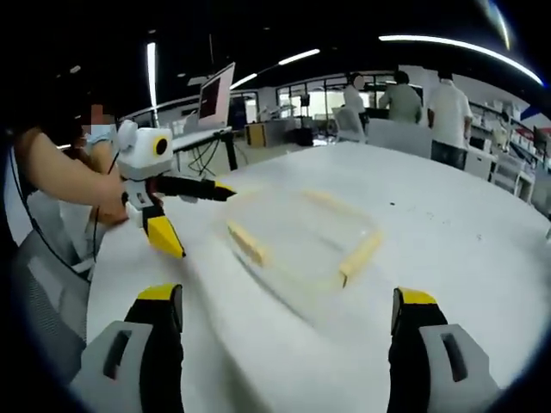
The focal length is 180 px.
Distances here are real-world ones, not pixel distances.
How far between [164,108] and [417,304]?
20.074 feet

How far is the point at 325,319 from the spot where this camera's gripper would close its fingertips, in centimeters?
6.7

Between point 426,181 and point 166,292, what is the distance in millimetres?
620

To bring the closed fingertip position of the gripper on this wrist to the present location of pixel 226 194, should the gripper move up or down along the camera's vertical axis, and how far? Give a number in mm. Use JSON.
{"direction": "up", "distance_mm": 79}

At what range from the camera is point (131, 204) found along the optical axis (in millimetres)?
144

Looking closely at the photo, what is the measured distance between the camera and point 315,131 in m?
4.473

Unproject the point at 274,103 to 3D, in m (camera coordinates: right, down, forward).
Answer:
(-0.262, -3.530, 5.336)

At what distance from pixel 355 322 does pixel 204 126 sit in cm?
80.9

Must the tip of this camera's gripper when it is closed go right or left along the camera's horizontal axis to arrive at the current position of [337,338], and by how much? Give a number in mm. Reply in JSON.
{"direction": "right", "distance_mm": 41}

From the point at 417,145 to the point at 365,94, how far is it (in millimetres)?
4197

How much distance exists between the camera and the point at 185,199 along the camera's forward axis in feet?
0.844

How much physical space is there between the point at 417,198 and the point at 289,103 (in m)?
5.700

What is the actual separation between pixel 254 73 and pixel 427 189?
224.51 inches

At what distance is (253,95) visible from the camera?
5028 millimetres

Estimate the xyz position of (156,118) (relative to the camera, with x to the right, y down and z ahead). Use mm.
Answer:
(-3752, -2731, 3974)

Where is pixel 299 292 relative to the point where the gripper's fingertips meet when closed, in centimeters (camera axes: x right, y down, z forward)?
(0.8, 3.7, 5.9)

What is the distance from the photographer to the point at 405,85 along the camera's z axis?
1240 mm

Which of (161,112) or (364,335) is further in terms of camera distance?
(161,112)

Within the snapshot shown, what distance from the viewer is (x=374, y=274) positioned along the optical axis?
0.191 meters

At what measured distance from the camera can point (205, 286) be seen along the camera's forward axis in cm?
20.0

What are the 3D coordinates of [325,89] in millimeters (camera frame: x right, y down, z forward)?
(1196, -3347, 4197)

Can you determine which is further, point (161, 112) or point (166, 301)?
point (161, 112)

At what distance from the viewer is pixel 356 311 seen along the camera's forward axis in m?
0.155

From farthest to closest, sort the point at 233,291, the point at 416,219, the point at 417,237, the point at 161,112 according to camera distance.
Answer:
the point at 161,112 > the point at 416,219 > the point at 417,237 > the point at 233,291

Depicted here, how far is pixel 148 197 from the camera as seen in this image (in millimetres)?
167

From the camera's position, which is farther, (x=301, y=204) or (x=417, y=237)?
(x=301, y=204)

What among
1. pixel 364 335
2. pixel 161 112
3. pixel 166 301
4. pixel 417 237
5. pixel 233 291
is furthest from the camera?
pixel 161 112
